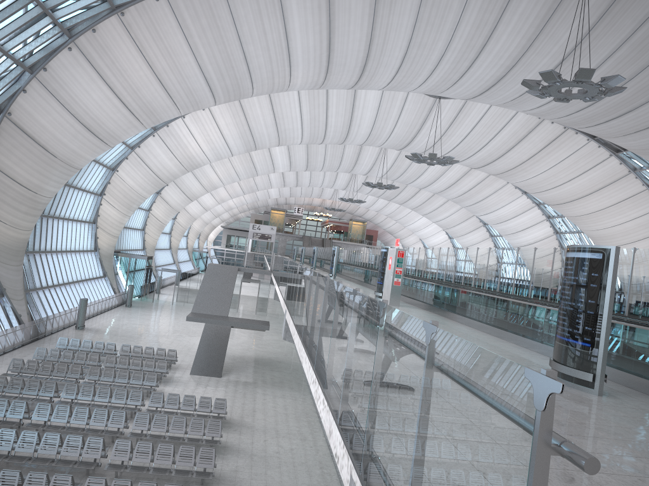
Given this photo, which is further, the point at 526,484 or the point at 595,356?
the point at 595,356

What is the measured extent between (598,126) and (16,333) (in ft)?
112

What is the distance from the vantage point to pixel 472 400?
1872 millimetres

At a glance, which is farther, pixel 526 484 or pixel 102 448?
pixel 102 448

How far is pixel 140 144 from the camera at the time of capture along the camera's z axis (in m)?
42.4

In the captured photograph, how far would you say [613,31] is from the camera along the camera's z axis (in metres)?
26.2

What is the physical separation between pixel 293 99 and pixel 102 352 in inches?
950

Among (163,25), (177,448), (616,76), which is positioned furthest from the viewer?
(163,25)

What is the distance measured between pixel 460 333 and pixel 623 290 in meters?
3.28

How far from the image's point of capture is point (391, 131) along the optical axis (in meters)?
47.2

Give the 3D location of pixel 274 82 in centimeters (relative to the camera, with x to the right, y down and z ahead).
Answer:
(-273, -872, 3049)

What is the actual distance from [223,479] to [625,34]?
84.6 feet

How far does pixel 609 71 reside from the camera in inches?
1120

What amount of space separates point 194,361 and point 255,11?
53.8 feet

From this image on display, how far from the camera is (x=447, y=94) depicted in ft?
114

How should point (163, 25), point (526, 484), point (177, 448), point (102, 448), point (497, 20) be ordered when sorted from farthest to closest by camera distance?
point (497, 20), point (163, 25), point (177, 448), point (102, 448), point (526, 484)

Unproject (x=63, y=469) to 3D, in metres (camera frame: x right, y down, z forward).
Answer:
(-6.63, 5.77, 14.28)

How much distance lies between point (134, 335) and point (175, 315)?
10.7 metres

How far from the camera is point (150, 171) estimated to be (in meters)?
45.1

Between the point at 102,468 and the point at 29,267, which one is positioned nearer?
the point at 102,468

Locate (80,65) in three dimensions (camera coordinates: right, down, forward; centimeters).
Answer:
(-1069, -779, 2464)

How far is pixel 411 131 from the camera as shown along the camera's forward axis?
46.9 meters

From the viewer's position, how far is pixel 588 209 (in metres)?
50.3
